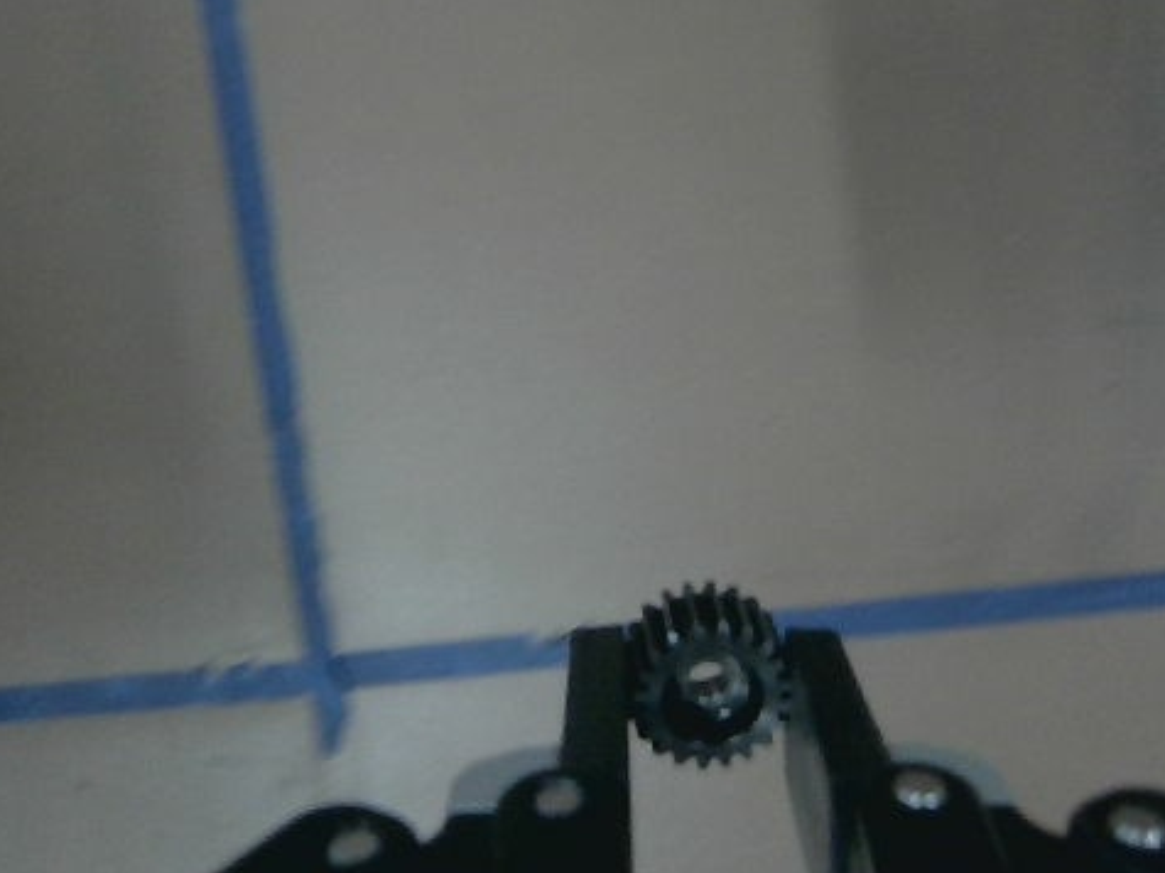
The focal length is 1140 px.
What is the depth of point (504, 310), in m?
0.285
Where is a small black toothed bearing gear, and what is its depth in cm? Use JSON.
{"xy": [710, 680], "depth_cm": 15.0}
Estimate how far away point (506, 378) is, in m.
0.287
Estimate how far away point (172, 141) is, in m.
0.284
